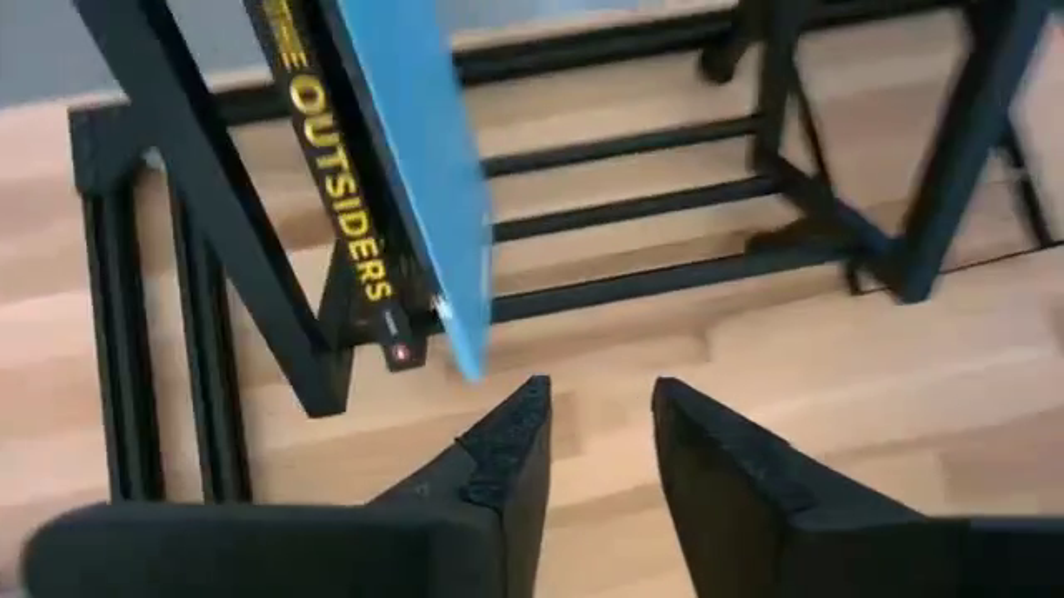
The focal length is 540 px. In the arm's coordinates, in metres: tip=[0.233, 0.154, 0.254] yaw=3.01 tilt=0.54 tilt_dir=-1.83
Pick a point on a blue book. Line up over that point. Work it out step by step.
Blue book: at (399, 158)
Spot straight below the gripper: (526, 402)
Gap right in the picture ≈ -0.053 m
Gap up in the picture ≈ 0.080 m
Picture right, in the arm's axes = (cos(yaw), sin(yaw)) = (cos(3.01), sin(3.01)) = (-0.991, 0.131)
Picture up, in the arm's axes = (-sin(yaw), cos(yaw)) = (-0.131, -0.991)
Move = gap right * picture right + gap up * picture up = -0.053 * (-0.991, 0.131) + 0.080 * (-0.131, -0.991) = (0.042, -0.086) m
Goal = tip + move = (0.233, 0.154) + (0.042, -0.086) = (0.275, 0.068) m
Length of the move = sqrt(0.042^2 + (-0.086)^2) = 0.096 m
Lined up before moving (within 0.02 m)? 0.096 >= 0.02, so no
